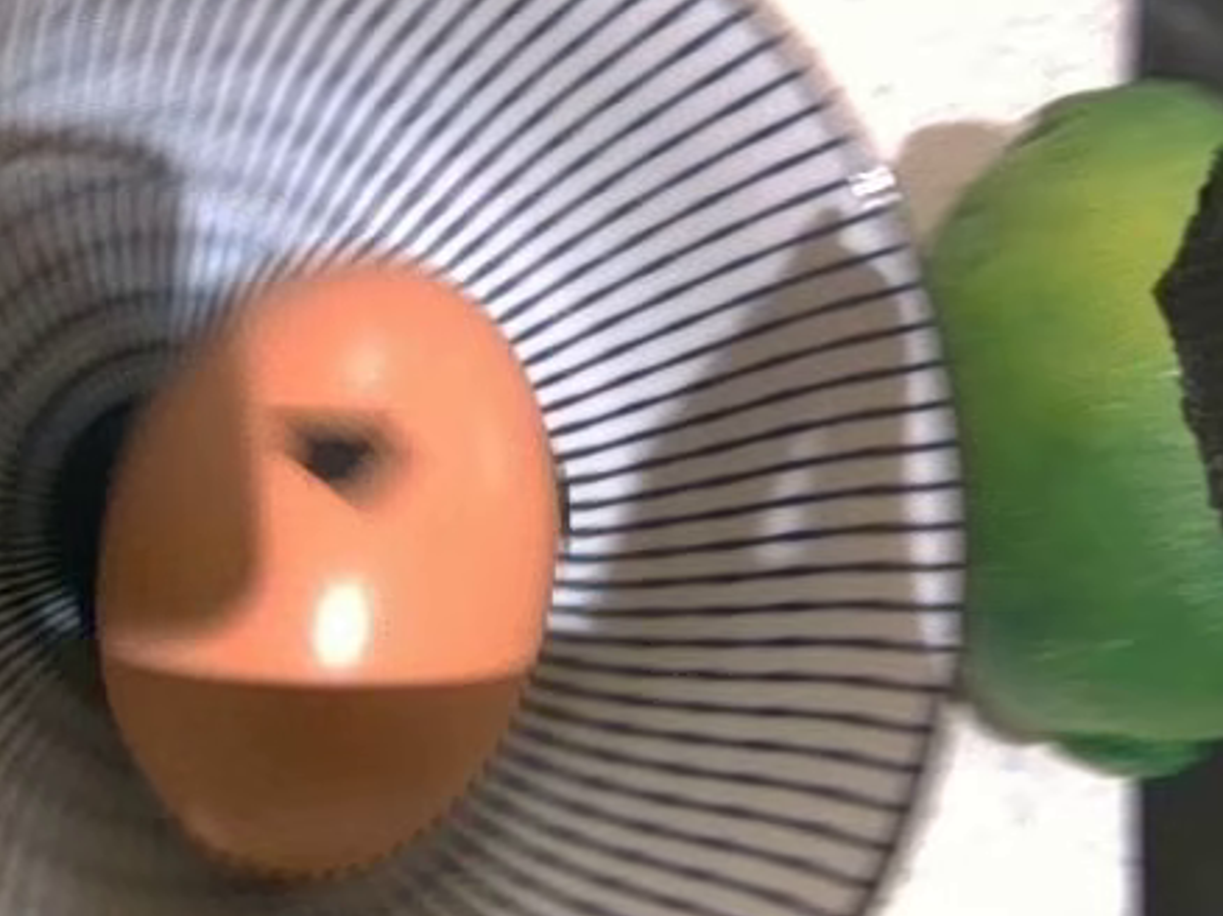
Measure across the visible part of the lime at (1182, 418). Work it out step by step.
True span: about 8.0 cm
Endpoints: (1145, 81), (1219, 744)
Span in the image = sqrt((1219 - 1145)^2 + (744 - 81)^2) = 667 px
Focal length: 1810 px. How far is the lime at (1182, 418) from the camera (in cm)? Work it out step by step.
Depth = focal length * true span / span in the image = 1810 * 8.0 / 667 = 21.7 cm
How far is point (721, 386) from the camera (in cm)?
17.6
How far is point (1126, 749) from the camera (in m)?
0.26
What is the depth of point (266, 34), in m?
0.16
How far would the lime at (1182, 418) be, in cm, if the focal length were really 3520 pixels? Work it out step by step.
Depth = focal length * true span / span in the image = 3520 * 8.0 / 667 = 42.2 cm
